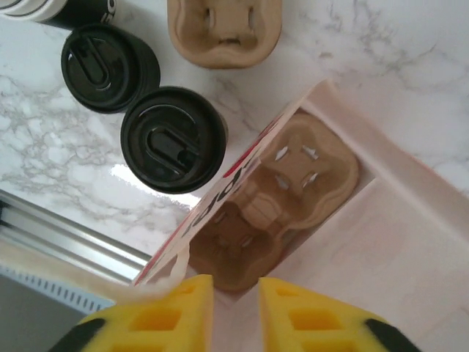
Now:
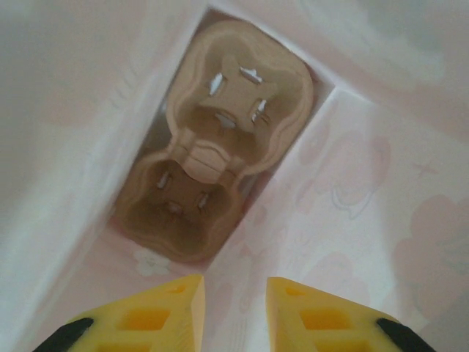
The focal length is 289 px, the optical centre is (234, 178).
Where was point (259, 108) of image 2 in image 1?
[311, 179]
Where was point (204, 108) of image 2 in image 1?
[268, 169]
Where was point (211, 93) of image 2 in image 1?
[276, 159]
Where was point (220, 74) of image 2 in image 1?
[286, 147]
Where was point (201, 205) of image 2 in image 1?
[244, 245]
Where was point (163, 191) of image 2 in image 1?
[217, 226]
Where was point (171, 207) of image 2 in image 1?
[219, 240]
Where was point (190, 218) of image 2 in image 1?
[232, 254]
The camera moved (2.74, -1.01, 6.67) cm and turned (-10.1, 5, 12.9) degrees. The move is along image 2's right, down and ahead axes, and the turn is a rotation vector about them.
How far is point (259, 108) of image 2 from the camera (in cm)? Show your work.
Match in image 1: (311, 179)
Lens distortion: small
With the camera's turn undone = (311, 179) rotated by (10.1, -5, -12.9) degrees = (278, 114)
Disparity in x = 278 - 259 = 19 px
Pixels from centre = 278 - 234 = 44 px
Depth = (focal length * move right - pixels from centre * move ahead) / disparity = (289 * 2.74 - 44 * 6.67) / 19 = (791.86 - 293.48) / 19 = 498.38 / 19 = 26.2 cm
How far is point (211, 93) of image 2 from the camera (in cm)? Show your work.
Match in image 1: (276, 159)
Lens distortion: small
With the camera's turn undone = (276, 159) rotated by (10.1, -5, -12.9) degrees = (240, 101)
Disparity in x = 240 - 211 = 29 px
Pixels from centre = 240 - 234 = 6 px
Depth = (focal length * move right - pixels from centre * move ahead) / disparity = (289 * 2.74 - 6 * 6.67) / 29 = (791.86 - 40.02) / 29 = 751.84 / 29 = 25.9 cm
